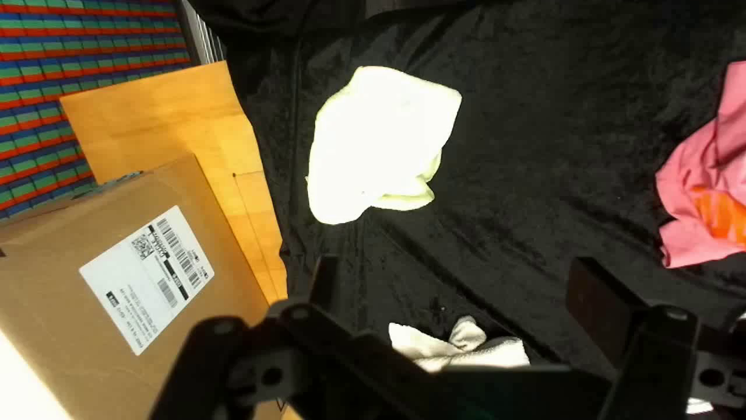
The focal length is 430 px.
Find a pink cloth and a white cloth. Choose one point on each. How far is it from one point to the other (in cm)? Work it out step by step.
Pink cloth: at (700, 178), depth ≈ 46.3 cm
White cloth: at (387, 118), depth ≈ 47.3 cm
Difference across the image ≈ 34.6 cm
Depth difference = 47.3 - 46.3 = 1.0 cm
Total distance = √(difference across the image² + depth difference²) = √(34.6² + 1.0²) = 34.6 cm
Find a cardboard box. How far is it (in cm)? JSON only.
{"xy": [105, 381], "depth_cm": 38.0}
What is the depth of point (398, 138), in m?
0.47
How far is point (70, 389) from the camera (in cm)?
35.1
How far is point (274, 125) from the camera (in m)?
0.54
